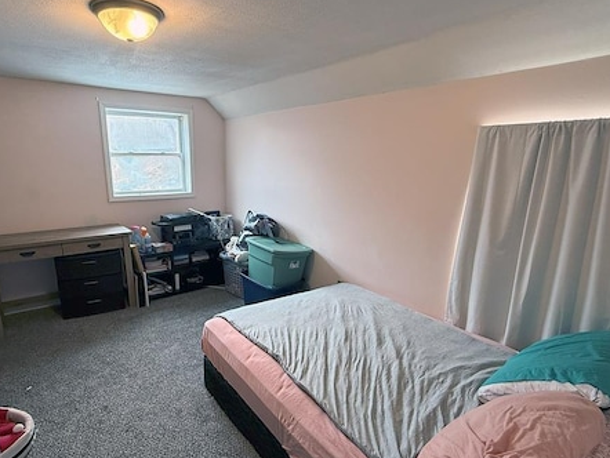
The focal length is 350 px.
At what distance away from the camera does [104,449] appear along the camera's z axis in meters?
1.70

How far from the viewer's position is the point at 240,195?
438cm

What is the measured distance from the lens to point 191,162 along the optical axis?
4.20 metres

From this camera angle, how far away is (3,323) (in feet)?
9.20

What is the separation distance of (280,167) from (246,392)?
246 cm

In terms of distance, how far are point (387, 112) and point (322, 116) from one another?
676 millimetres

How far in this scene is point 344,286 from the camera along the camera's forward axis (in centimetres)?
303

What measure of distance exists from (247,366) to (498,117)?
2016mm

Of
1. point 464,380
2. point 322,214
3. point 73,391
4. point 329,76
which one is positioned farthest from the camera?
point 322,214

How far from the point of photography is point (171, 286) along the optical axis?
3.76 metres

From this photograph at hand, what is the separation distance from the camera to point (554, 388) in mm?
1431

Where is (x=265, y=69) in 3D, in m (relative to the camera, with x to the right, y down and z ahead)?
(-0.33, -1.24, 2.84)

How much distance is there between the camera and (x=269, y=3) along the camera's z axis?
1.67 meters

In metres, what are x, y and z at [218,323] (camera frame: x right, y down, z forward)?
(-0.57, 0.62, 2.21)

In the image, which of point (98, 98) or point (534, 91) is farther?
point (98, 98)

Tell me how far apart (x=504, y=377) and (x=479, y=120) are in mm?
1494

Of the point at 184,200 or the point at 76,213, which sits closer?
the point at 76,213

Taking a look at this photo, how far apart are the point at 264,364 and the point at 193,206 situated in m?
2.95

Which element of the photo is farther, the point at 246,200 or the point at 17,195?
the point at 246,200

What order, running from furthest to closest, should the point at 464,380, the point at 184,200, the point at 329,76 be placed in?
the point at 184,200, the point at 329,76, the point at 464,380

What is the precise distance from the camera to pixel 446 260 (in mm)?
2543

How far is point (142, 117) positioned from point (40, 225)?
1.58m

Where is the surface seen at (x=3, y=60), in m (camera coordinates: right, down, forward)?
(-2.21, -1.23, 2.39)
